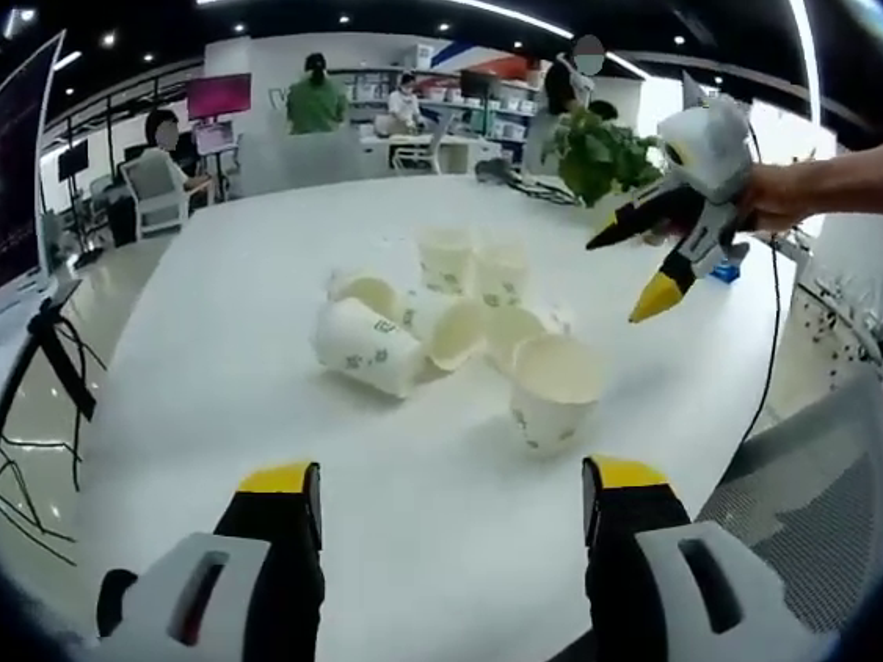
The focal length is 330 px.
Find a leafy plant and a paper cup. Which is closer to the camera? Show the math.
Leafy plant: at (601, 154), depth ≈ 66.9 cm
Paper cup: at (356, 342), depth ≈ 26.9 cm
Depths: 26.9 < 66.9
Closer to the camera: paper cup
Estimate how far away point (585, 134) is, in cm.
68.9
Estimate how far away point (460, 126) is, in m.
3.921
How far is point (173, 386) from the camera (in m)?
0.261
